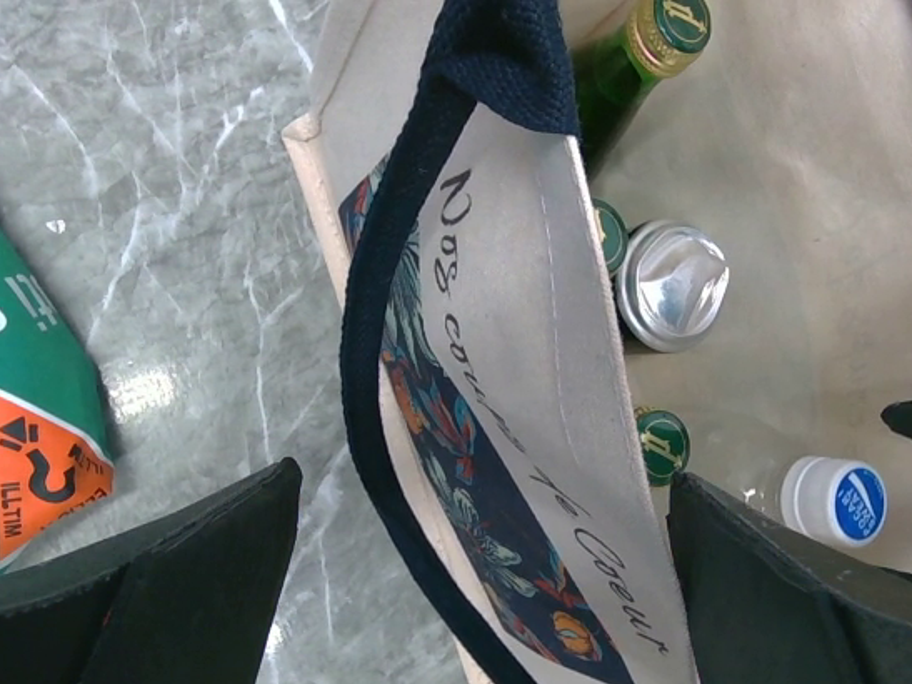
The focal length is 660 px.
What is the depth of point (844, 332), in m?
0.27
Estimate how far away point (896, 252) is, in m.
0.25
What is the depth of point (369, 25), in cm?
22.2
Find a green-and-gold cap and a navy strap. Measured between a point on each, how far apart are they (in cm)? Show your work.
Green-and-gold cap: pixel (667, 32), depth ≈ 21.9 cm
Navy strap: pixel (497, 50), depth ≈ 11.8 cm
Gap across the image ≈ 8.3 cm
Depth gap = 21.9 − 11.8 = 10.1 cm
Total distance = √(gap across the image² + depth gap²) = √(8.3² + 10.1²) = 13.1 cm
